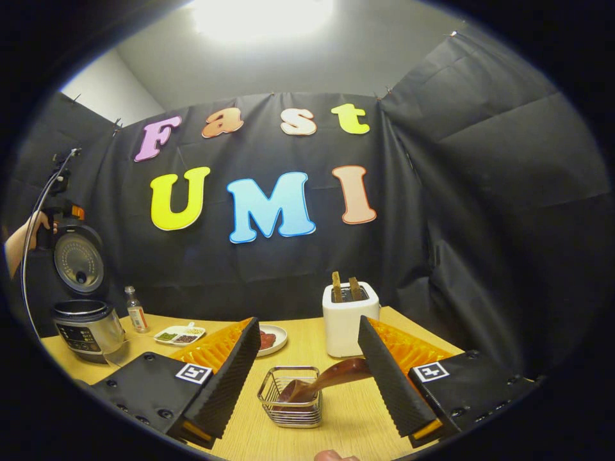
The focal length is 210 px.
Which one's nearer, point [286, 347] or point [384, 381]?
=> point [384, 381]
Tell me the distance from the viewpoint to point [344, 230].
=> approximately 835 mm
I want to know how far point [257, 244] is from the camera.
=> approximately 789 mm
